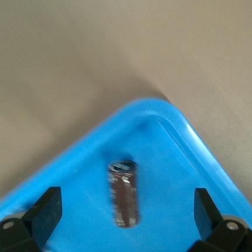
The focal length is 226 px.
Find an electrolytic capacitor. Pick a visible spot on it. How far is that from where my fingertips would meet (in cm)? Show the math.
Where the fingertips would meet: pixel (128, 200), depth ≈ 16.4 cm
Electrolytic capacitor: pixel (123, 192), depth ≈ 20.8 cm
Ahead = object depth - fingertip depth = 20.8 - 16.4 = 4.4 cm
Right of the fingertips ≈ -0.7 cm
Down from the fingertips ≈ 1.0 cm
Straight-line distance = sqrt(ahead^2 + right^2 + down^2) = sqrt(4.4^2 + (-0.7)^2 + 1.0^2) = 4.6 cm
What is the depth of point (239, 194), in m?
0.208
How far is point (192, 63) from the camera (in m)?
0.216
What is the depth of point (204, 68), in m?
0.217
